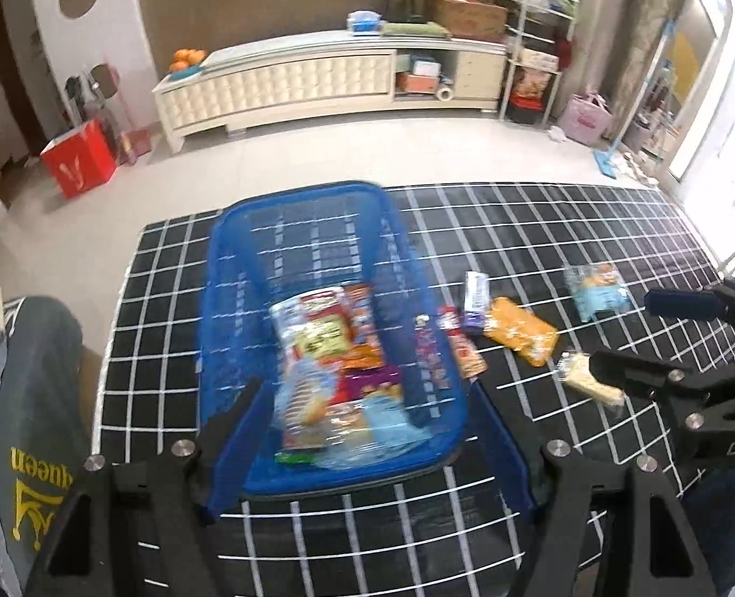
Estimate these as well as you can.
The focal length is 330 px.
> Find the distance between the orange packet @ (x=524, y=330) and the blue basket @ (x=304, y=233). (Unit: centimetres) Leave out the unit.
27
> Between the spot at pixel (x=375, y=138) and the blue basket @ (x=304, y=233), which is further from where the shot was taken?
spot at pixel (x=375, y=138)
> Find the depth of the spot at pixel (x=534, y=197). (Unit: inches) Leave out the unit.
20
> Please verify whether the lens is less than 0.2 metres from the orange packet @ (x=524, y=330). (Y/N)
N
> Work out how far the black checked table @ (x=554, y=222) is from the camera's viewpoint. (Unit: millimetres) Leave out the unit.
467
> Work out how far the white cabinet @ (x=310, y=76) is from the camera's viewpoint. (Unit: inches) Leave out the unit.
48
